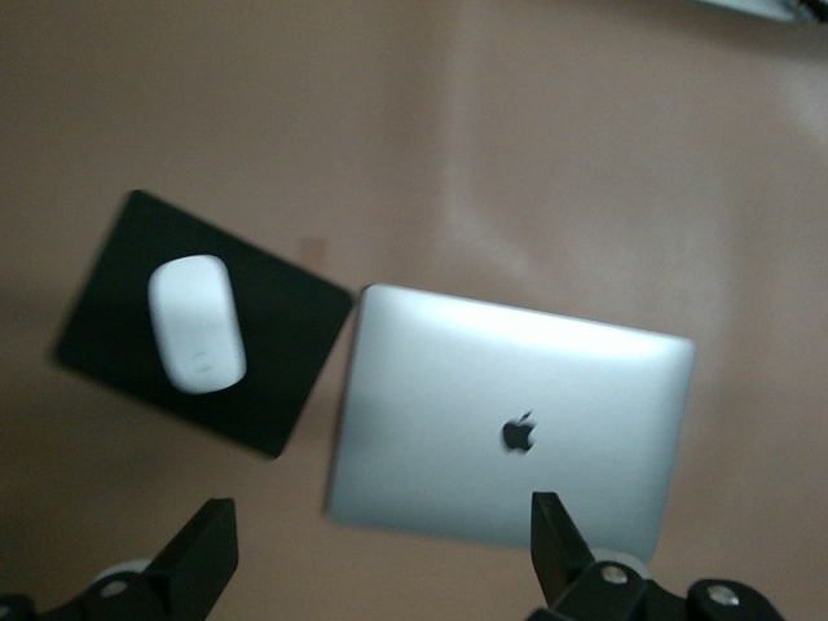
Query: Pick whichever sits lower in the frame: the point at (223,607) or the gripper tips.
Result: the point at (223,607)
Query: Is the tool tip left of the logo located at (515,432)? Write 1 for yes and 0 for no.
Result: 1
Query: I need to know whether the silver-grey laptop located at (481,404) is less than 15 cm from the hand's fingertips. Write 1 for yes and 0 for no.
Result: 0
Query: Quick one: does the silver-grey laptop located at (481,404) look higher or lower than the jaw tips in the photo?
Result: higher
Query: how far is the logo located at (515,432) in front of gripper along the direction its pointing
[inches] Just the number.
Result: 10.8
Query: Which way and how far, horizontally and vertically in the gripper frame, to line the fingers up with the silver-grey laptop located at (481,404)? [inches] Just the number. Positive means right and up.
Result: (2.6, -1.5)
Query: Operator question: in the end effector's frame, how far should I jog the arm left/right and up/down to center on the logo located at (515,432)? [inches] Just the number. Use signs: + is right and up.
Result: (3.8, -2.6)
